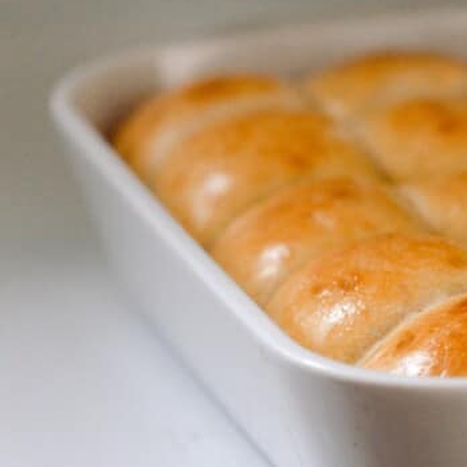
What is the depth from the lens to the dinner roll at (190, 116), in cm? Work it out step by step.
Edge pixels: (116, 151), (276, 77)
Actual size parallel to the image plane ≈ 5.5 cm
Apparent size = √((276 − 116)² + (151 − 77)²) = 176 px
Focal length ≈ 3100 px
Depth = focal length × actual size / apparent size = 3100 × 5.5 / 176 = 96.9 cm
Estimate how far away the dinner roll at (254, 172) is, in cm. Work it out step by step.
Edge pixels: (163, 204), (341, 131)
Actual size parallel to the image plane ≈ 5.7 cm
Apparent size = √((341 − 163)² + (204 − 131)²) = 192 px
Depth = focal length × actual size / apparent size = 3100 × 5.7 / 192 = 92.0 cm
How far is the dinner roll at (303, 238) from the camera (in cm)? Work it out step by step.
Edge pixels: (225, 270), (393, 191)
Actual size parallel to the image plane ≈ 5.2 cm
Apparent size = √((393 − 225)² + (270 − 191)²) = 186 px
Depth = focal length × actual size / apparent size = 3100 × 5.2 / 186 = 86.7 cm
